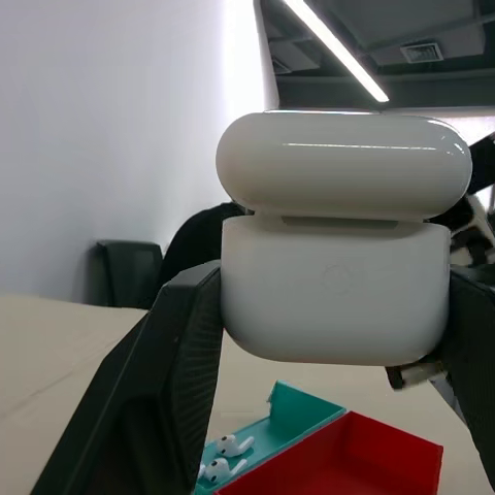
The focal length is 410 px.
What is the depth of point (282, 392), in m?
0.37
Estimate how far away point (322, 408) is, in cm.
34.5
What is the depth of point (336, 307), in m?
0.09
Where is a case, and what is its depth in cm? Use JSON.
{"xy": [334, 272], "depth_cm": 8.6}
